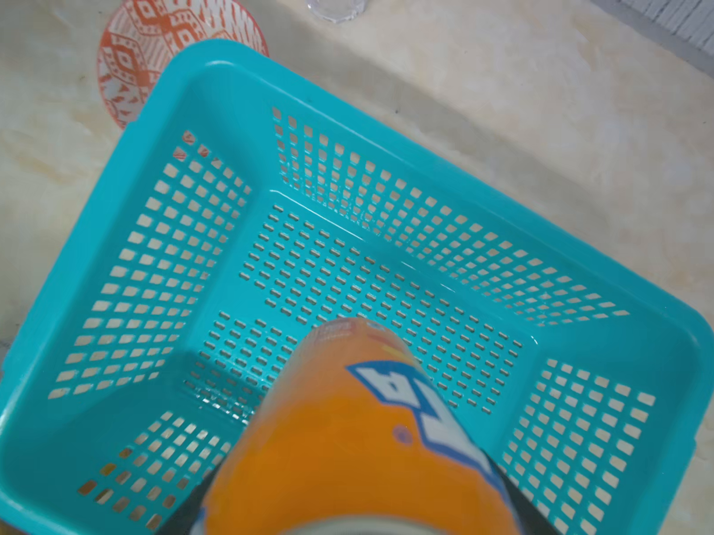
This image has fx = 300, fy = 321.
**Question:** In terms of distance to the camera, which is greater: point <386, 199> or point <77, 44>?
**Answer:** point <77, 44>

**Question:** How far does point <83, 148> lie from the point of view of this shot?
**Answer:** Roughly 26.3 cm.

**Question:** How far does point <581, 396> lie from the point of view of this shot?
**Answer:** Roughly 22.1 cm from the viewpoint.

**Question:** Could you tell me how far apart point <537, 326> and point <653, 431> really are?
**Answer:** That's roughly 9.6 cm.

